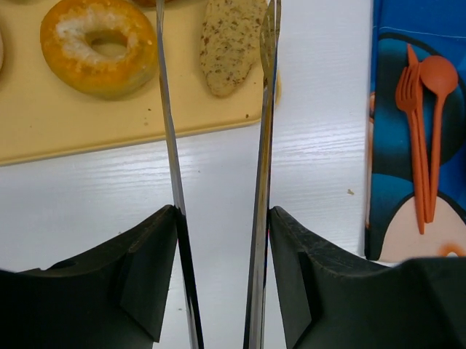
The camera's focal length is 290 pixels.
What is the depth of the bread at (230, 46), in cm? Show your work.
Actual span ≈ 5.6 cm
Edge pixels: (200, 42), (259, 50)
Span in pixels = √((259 - 200)² + (50 - 42)²) = 60 px
Distance from the camera = focal length · actual span / span in pixels = 290 · 5.6 / 60 = 27.1 cm
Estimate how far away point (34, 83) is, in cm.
26.2
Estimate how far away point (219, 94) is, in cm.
27.0
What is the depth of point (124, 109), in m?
0.27
